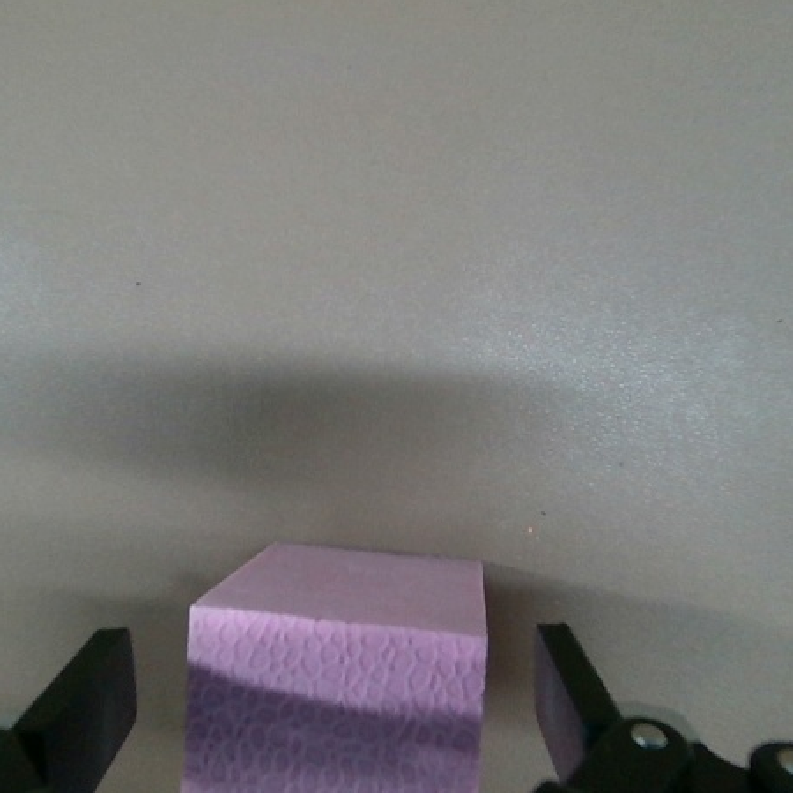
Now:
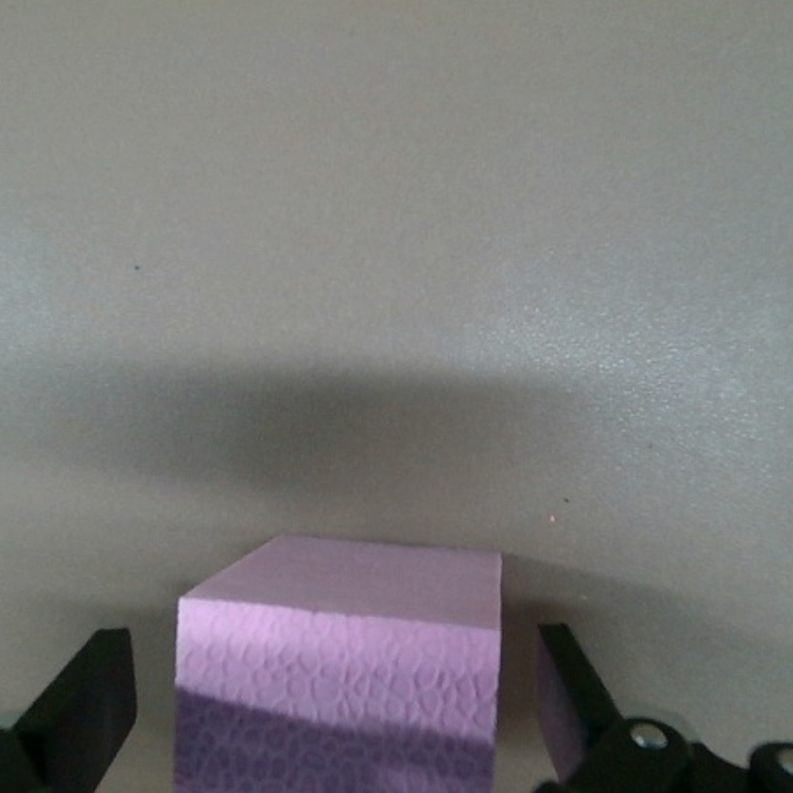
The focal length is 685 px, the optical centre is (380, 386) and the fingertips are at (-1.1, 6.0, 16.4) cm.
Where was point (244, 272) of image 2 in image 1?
[242, 289]
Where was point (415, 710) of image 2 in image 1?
[409, 709]
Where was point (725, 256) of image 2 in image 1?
[693, 291]
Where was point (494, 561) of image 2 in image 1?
[476, 570]
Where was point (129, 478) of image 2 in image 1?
[127, 485]
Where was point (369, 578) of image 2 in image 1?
[363, 587]
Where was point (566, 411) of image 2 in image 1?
[544, 430]
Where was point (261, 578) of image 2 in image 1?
[263, 587]
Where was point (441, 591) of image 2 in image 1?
[430, 599]
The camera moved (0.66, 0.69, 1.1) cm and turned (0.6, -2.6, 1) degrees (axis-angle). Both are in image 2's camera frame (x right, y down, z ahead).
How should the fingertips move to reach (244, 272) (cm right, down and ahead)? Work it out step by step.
Match in image 1: (242, 289)
Lens distortion: small
With the camera's turn undone = (242, 289) rotated by (-0.6, 2.6, -1) degrees = (273, 299)
Parallax in x = 273 - 244 = 29 px
Pixels from centre = 273 - 380 = -107 px
Depth = (focal length × move right - pixels from centre × move ahead) / parallax = (685 × 0.66 - (-107) × 1.1) / 29 = (452.1 - (-117.7)) / 29 = 569.8 / 29 = 19.6 cm
Right of the camera = (x - centre x) × depth / focal length = (244 - 380) × 19.6 / 685 = -3.9 cm
Down from the camera = (y - centre y) × depth / focal length = (272 - 386) × 19.6 / 685 = -3.3 cm
Offset = (right, down, depth) - fingertips = (-3.9, -3.3, 19.6) - (-1.1, 6.0, 16.4) = (-2.8, -9.3, 3.2) cm
Between the fingers? no
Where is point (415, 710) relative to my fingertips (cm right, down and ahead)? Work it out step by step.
Match in image 1: (409, 709)
Lens distortion: small
With the camera's turn undone = (409, 709) rotated by (-0.6, 2.6, -1) degrees = (446, 718)
Parallax in x = 446 - 415 = 31 px
Pixels from centre = 446 - 380 = 66 px
Depth = (focal length × move right - pixels from centre × move ahead) / parallax = (685 × 0.66 - 66 × 1.1) / 31 = (452.1 - 72.6) / 31 = 379.5 / 31 = 12.2 cm
Right of the camera = (x - centre x) × depth / focal length = (415 - 380) × 12.2 / 685 = 0.6 cm
Down from the camera = (y - centre y) × depth / focal length = (710 - 386) × 12.2 / 685 = 5.8 cm
Offset = (right, down, depth) - fingertips = (0.6, 5.8, 12.2) - (-1.1, 6.0, 16.4) = (1.7, -0.2, -4.2) cm
Between the fingers? maybe
